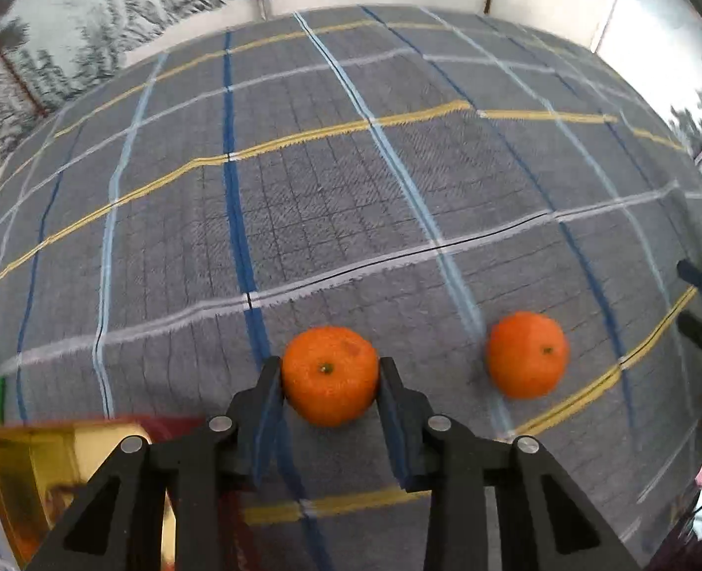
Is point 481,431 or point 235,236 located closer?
point 481,431

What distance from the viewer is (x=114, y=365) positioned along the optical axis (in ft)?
0.428

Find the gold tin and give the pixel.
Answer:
(31,475)

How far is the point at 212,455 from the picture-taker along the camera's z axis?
6.2 cm

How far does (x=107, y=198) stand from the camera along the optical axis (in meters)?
0.178

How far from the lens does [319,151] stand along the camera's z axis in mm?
187

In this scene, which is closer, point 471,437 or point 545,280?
point 471,437

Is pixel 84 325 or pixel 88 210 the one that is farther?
pixel 88 210

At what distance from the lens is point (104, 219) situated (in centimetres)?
17.0

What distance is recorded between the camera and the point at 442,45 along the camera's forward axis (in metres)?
0.270

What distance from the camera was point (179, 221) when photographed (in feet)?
0.548

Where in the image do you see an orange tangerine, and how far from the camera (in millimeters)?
[331, 381], 102 millimeters

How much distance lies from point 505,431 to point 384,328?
0.266 feet

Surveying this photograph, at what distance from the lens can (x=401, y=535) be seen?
0.342 feet

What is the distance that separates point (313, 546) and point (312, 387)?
0.085 metres

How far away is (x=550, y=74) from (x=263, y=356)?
1.525ft

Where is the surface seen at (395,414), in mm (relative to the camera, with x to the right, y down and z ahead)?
(14, 39, 86)

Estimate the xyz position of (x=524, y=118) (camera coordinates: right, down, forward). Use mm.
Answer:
(160, -151, 215)

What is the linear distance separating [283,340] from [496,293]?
0.112 metres
